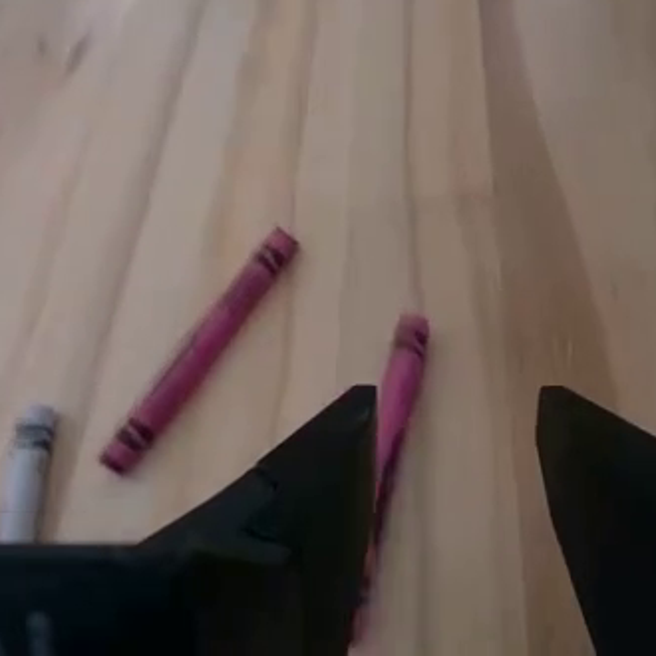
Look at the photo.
Input: How far does the TCP still need to travel forward to reach the level of the thin magenta wax crayon located at (404, 368)?
A. 0.6 inches
B. 1.2 inches
C. 2.2 inches
D. 0.4 inches
Output: C. 2.2 inches
Input: Tell me if the tool tip is pointed at the thin magenta wax crayon located at (404, 368) with no more than 2 inches of miss.
A. Yes
B. No
Output: A. Yes
